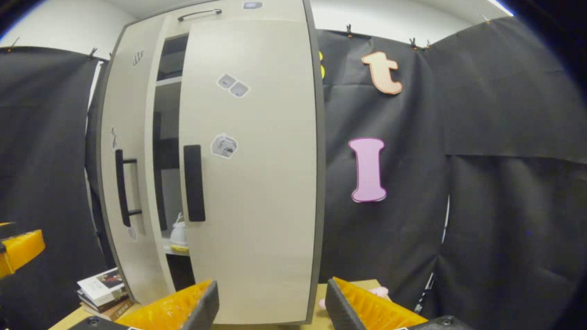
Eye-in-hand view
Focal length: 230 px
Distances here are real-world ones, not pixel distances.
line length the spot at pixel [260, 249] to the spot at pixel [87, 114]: 123 cm
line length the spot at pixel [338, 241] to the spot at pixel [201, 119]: 84 cm
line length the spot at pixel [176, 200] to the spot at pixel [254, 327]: 56 cm
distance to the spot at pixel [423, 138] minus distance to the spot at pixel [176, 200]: 24 cm
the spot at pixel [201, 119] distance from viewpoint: 36 cm
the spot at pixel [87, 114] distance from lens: 79 cm
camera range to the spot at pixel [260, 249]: 39 cm
